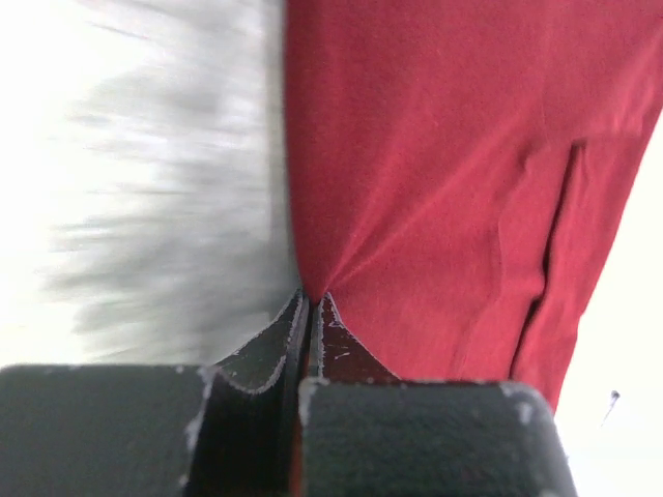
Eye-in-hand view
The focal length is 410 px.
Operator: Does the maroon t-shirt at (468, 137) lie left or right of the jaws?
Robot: right
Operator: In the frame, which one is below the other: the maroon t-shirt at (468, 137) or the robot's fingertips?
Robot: the robot's fingertips
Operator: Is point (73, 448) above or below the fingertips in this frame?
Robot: below
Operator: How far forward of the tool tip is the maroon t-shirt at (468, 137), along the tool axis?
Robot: approx. 6.0 cm
